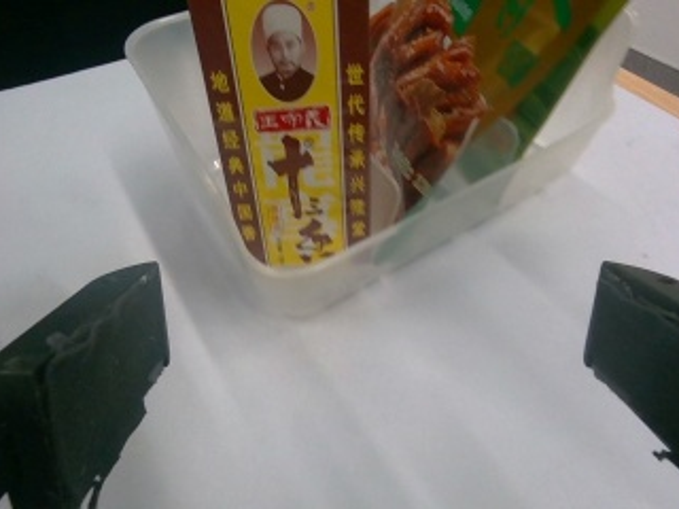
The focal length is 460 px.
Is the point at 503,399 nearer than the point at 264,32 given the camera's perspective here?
No

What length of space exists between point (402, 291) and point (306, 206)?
74mm

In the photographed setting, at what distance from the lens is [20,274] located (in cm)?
24.5

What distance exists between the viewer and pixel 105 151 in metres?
0.308

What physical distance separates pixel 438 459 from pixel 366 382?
0.141ft

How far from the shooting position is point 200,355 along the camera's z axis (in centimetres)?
21.5

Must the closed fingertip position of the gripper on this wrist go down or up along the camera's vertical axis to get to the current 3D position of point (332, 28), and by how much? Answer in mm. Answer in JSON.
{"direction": "up", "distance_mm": 81}

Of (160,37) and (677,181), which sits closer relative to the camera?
(160,37)

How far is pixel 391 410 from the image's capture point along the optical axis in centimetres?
20.0

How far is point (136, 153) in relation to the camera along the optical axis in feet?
1.005

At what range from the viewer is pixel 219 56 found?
0.510 feet

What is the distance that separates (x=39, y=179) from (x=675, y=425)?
338 millimetres

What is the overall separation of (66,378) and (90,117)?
0.329 meters

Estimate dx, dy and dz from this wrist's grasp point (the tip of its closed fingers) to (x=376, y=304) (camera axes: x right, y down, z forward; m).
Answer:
(0.010, 0.019, 0.120)

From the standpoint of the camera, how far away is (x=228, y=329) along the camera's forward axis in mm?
224

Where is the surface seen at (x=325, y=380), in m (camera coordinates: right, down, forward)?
(-0.006, 0.057, 0.208)

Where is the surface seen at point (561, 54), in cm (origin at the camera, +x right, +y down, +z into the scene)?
(8.9, -8.0, 18.4)

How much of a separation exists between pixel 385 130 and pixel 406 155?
22 millimetres

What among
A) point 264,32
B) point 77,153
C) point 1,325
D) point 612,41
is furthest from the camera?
point 77,153

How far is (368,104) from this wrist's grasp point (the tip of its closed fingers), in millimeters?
82

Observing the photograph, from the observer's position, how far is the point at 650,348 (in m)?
0.074

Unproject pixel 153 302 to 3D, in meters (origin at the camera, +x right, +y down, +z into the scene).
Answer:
(-0.033, 0.009, 0.082)

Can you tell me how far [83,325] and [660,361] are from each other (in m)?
0.088

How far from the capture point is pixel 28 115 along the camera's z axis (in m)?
0.334

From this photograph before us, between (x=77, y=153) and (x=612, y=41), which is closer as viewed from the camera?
(x=612, y=41)

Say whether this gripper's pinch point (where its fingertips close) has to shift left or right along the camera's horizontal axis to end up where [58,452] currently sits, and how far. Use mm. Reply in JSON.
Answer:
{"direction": "left", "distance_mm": 44}

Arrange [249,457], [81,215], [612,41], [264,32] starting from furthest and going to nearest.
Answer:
1. [81,215]
2. [612,41]
3. [249,457]
4. [264,32]
